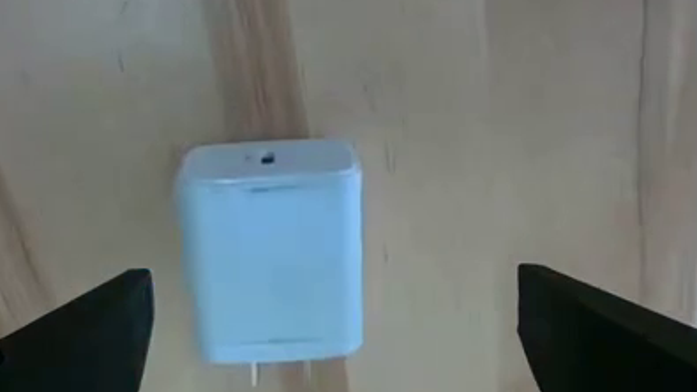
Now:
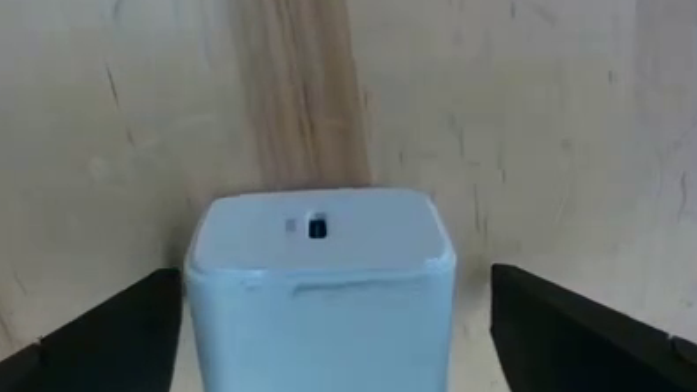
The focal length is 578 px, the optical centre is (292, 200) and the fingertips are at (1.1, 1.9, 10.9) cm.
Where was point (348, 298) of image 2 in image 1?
[286, 198]
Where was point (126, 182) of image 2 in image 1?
[128, 138]
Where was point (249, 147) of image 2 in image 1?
[219, 110]
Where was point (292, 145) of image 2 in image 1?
[250, 108]
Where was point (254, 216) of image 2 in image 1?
[222, 155]
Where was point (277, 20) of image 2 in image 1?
[239, 21]
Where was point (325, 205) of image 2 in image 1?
[274, 148]
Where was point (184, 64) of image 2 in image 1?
[172, 52]
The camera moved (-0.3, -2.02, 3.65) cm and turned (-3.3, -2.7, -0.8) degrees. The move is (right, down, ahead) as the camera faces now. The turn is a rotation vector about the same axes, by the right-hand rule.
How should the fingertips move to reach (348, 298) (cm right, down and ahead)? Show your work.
Match in image 1: (286, 198)
Lens distortion: small
With the camera's turn undone = (286, 198) rotated by (3.3, 2.7, 0.8) degrees = (314, 165)
Shift in y = 165 − 298 = -133 px
Pixels from centre = 165 − 200 = -35 px
Depth = (focal length × move down − pixels from centre × move ahead) ÷ shift = (578 × (-2.02) − (-35) × 3.65) ÷ (-133) = (-1167.56 − (-127.75)) ÷ (-133) = -1039.81 ÷ (-133) = 7.8 cm
Right of the camera = (x − centre x) × depth ÷ focal length = (348 − 292) × 7.8 ÷ 578 = 0.8 cm
Down from the camera = (y − centre y) × depth ÷ focal length = (298 − 200) × 7.8 ÷ 578 = 1.3 cm
From the fingertips = (right, down, depth) − fingertips = (0.8, 1.3, 7.8) − (1.1, 1.9, 10.9) = (-0.3, -0.6, -3.1) cm
Would the fingertips close on that exact spot? maybe
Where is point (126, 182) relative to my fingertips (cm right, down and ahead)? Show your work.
Match in image 1: (128, 138)
Lens distortion: small
With the camera's turn undone = (128, 138) rotated by (3.3, 2.7, 0.8) degrees = (157, 103)
Shift in y = 103 − 182 = -79 px
Pixels from centre = 103 − 200 = -97 px
Depth = (focal length × move down − pixels from centre × move ahead) ÷ shift = (578 × (-2.02) − (-97) × 3.65) ÷ (-79) = (-1167.56 − (-354.05)) ÷ (-79) = -813.51 ÷ (-79) = 10.3 cm
Right of the camera = (x − centre x) × depth ÷ focal length = (126 − 292) × 10.3 ÷ 578 = -3.0 cm
Down from the camera = (y − centre y) × depth ÷ focal length = (182 − 200) × 10.3 ÷ 578 = -0.3 cm
From the fingertips = (right, down, depth) − fingertips = (-3.0, -0.3, 10.3) − (1.1, 1.9, 10.9) = (-4.1, -2.2, -0.6) cm
Would the fingertips close on that exact spot? no
